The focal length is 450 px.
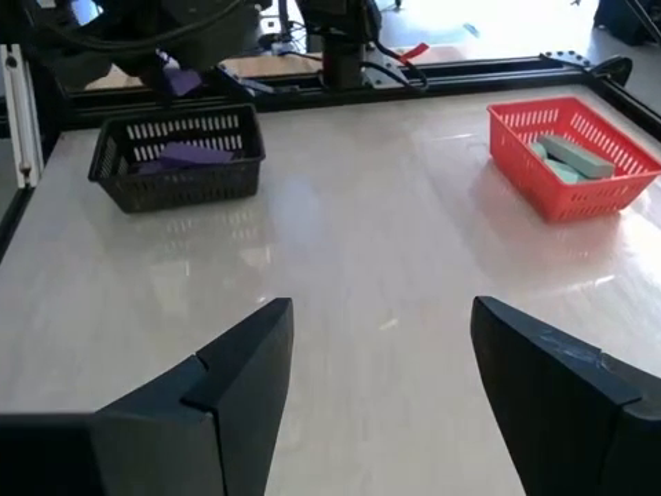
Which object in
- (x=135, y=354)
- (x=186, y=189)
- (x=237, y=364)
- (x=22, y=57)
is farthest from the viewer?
(x=22, y=57)

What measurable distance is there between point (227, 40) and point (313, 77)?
0.325 m

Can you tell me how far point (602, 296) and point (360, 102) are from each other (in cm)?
38.6

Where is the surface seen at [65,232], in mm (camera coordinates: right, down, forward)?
(-248, -15, 429)

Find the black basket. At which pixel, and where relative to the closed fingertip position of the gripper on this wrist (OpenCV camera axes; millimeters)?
(178, 156), offset (-167, -109, 344)

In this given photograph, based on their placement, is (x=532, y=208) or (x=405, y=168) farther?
(x=405, y=168)

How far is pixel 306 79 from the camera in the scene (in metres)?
0.622

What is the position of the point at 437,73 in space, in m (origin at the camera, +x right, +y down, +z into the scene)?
(0.154, -0.250, 0.633)

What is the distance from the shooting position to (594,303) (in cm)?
35.2

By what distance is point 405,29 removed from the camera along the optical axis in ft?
9.856

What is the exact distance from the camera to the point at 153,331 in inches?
13.61

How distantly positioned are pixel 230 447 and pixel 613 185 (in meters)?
0.422

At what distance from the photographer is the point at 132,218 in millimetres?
441

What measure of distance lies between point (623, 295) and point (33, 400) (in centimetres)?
44.7

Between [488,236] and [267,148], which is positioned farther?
[267,148]

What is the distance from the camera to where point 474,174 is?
0.481 m

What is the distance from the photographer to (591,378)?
0.212ft

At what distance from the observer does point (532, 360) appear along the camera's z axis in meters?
0.077
